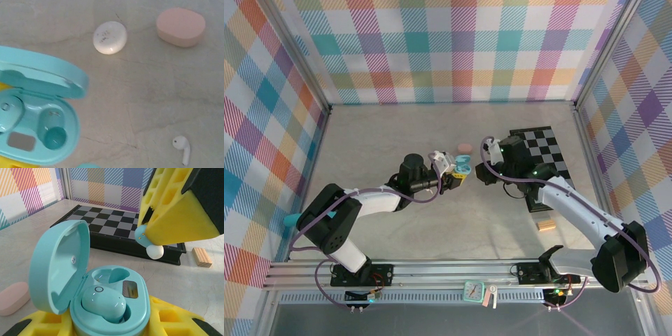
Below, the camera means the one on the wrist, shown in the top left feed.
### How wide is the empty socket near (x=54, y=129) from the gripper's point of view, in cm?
1.4 centimeters

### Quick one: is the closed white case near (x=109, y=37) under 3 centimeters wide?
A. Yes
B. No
B

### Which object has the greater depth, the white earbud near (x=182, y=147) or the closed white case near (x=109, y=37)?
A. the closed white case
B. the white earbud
A

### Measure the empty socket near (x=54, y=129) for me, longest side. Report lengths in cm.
2.4 centimeters

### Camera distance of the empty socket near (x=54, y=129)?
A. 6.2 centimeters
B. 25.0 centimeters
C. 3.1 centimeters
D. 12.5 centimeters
D

